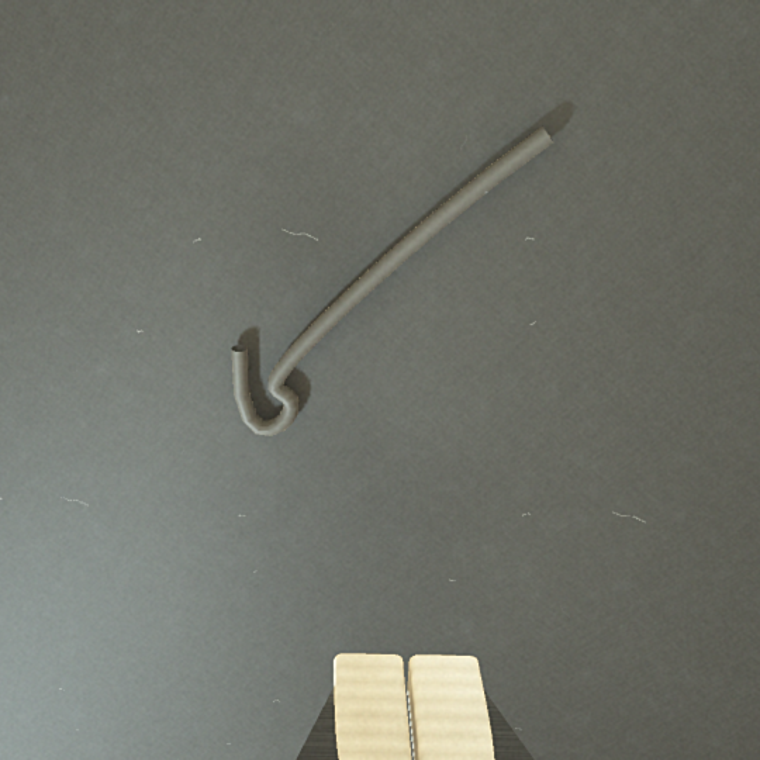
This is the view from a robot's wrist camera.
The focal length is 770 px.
<question>Project the fingertip-to-surface at (460, 522) vector onto the approach axis: how long is it, in centimetres?</question>
<answer>18.7 cm</answer>
<question>Hey, is the hand aimed at the surface at (116, 95) to within about 4.3 cm? Reply YES or NO.</question>
<answer>NO</answer>
<question>Please give the horizontal and the vertical move that line up the jaws with the surface at (355, 62). I need it in centimetres.</question>
<answer>left by 0.5 cm and up by 6.1 cm</answer>
<question>please estimate depth for the surface at (116, 95)
I need it in centimetres.</question>
<answer>27.7 cm</answer>
<question>For alignment with the surface at (460, 522), is a left correction of the hand required? Reply YES or NO.</question>
<answer>NO</answer>
<question>How much approach distance remains between the fingertips and the surface at (355, 62), in centimetres?</question>
<answer>19.9 cm</answer>
